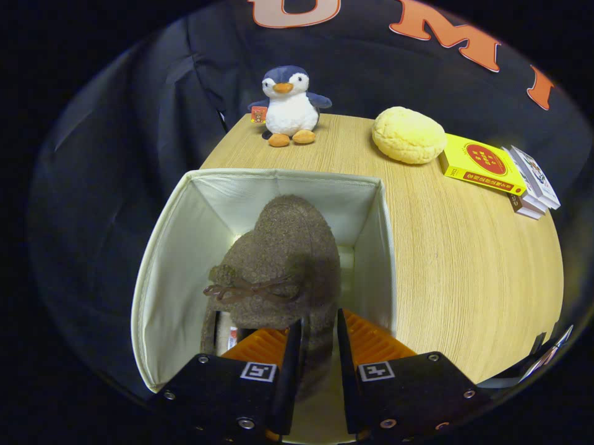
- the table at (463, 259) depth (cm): 28
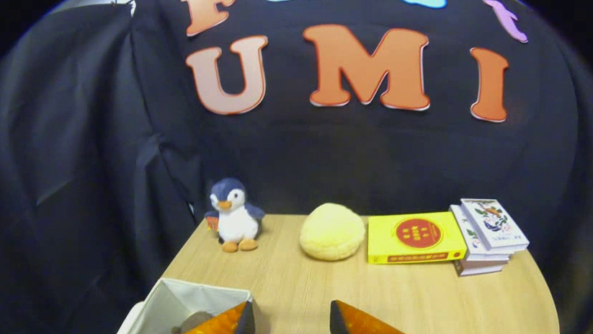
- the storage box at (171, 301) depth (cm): 34
